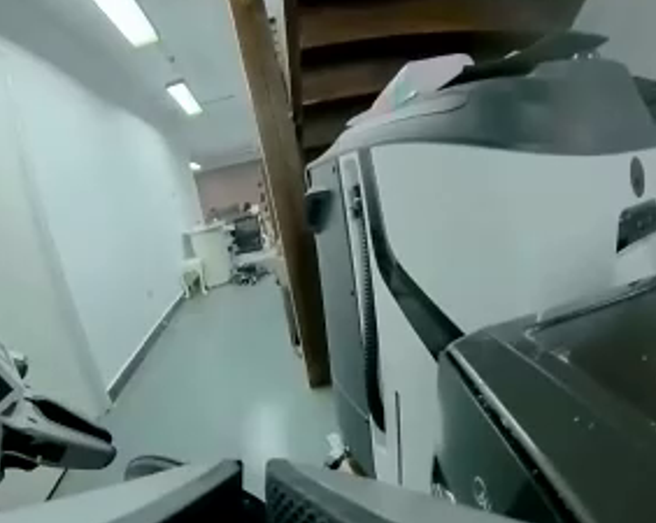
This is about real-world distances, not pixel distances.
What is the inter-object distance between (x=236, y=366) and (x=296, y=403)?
630 mm

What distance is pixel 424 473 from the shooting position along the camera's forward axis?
55.9cm

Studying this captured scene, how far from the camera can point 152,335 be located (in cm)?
255.9

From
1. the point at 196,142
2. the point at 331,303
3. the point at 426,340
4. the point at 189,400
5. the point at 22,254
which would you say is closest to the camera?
the point at 426,340

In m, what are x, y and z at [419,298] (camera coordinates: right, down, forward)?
(0.137, 0.054, 0.525)

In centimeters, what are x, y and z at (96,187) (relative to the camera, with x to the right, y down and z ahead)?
(-159.5, -56.0, 211.6)

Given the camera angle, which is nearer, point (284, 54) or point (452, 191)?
point (452, 191)

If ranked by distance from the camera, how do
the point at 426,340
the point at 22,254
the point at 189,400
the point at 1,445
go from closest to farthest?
the point at 1,445, the point at 426,340, the point at 22,254, the point at 189,400

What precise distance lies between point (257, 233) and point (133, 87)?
2.257 metres

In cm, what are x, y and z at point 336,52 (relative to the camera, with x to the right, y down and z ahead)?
(5.3, -80.7, 128.0)

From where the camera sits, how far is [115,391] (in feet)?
5.820

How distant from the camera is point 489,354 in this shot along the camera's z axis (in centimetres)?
21.5

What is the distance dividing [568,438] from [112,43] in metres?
3.455

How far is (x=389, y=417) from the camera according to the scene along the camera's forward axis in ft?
2.113

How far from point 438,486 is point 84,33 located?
10.711 feet

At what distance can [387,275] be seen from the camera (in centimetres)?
58.1

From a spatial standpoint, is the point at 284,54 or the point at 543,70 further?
the point at 284,54

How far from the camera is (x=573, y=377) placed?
0.174 metres

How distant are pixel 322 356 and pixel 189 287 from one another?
275.9cm

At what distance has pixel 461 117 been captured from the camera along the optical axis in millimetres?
430

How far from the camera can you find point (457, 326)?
1.566 feet

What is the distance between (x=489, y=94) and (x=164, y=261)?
3410 millimetres

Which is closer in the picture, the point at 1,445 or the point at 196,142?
the point at 1,445
